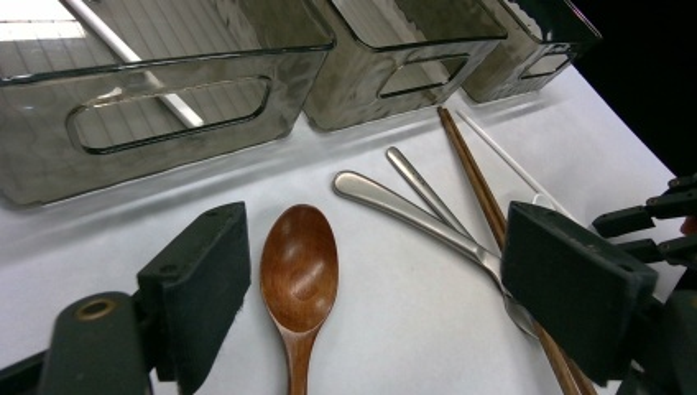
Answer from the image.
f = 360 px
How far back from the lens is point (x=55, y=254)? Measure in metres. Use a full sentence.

The distance between the lens and point (x=55, y=254) is 0.153 metres.

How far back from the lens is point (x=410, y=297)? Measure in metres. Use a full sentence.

The distance between the lens and point (x=410, y=297) is 0.216 metres.

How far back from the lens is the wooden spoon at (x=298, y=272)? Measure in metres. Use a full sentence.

The distance between the lens and the wooden spoon at (x=298, y=272) is 0.180 metres.

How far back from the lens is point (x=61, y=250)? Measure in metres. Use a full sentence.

The distance between the lens and point (x=61, y=250) is 0.154 metres.

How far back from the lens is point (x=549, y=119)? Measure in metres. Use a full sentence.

The distance between the lens and point (x=549, y=119) is 0.402 metres.

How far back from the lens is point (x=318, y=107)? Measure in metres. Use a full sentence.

The distance between the lens and point (x=318, y=107) is 0.236 metres.

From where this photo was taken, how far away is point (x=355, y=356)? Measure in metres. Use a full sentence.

The picture puts point (x=355, y=356) at a depth of 0.186 metres.

